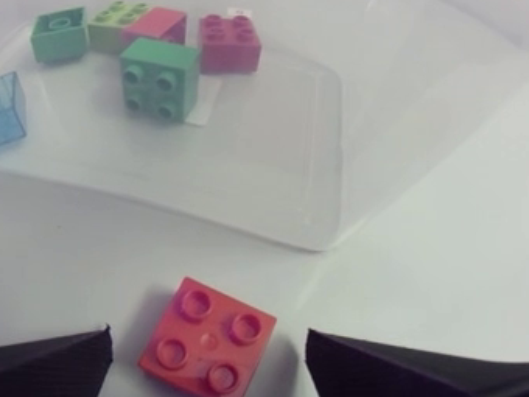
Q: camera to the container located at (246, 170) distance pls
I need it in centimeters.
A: Roughly 15.2 cm.
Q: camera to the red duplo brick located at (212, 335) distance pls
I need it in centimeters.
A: Roughly 10.1 cm.
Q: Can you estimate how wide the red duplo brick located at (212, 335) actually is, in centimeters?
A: Roughly 3.1 cm.
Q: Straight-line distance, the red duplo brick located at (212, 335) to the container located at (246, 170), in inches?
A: Roughly 3.1 in.
